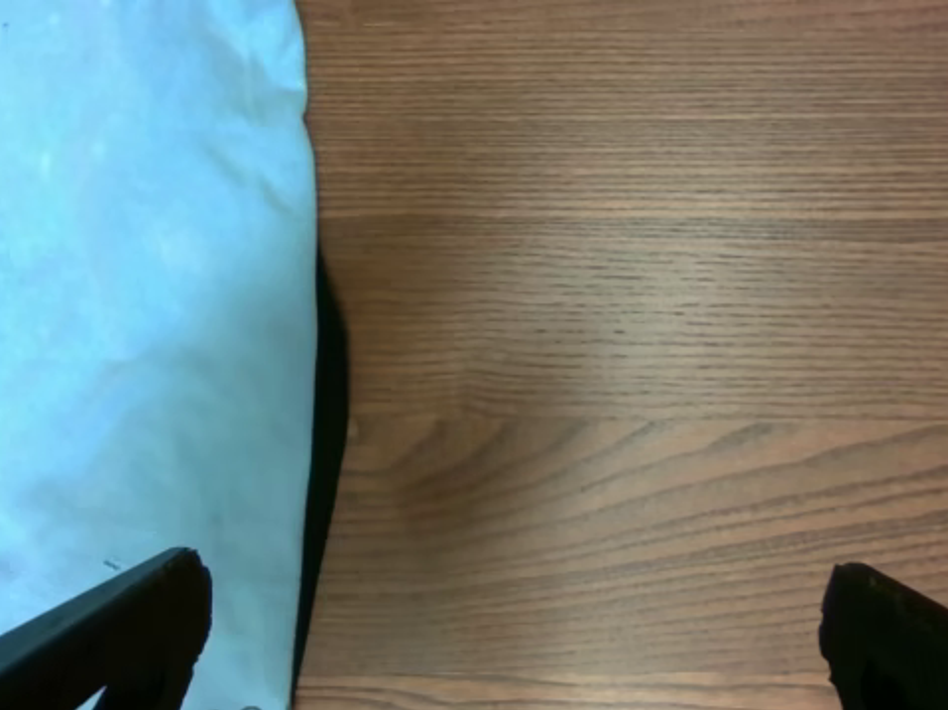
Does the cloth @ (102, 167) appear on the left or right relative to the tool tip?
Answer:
Left
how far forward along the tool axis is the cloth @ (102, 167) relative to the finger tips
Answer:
18.8 centimetres
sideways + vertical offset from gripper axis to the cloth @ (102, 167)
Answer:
Left 16.4 centimetres and up 2.9 centimetres
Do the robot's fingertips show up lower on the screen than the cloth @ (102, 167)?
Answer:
Yes
